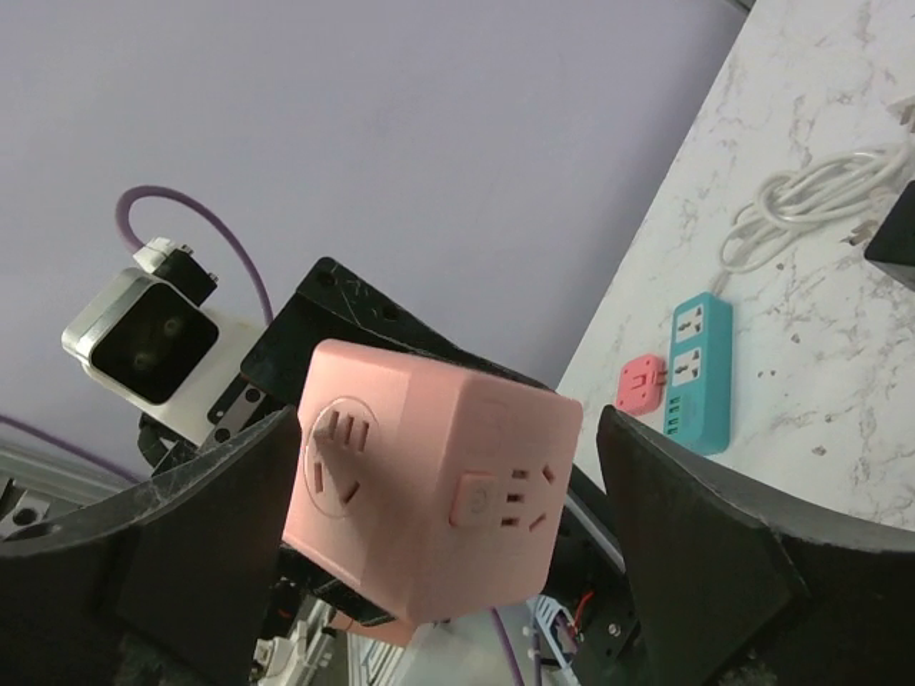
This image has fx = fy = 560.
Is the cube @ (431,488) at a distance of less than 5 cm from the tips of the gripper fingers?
Yes.
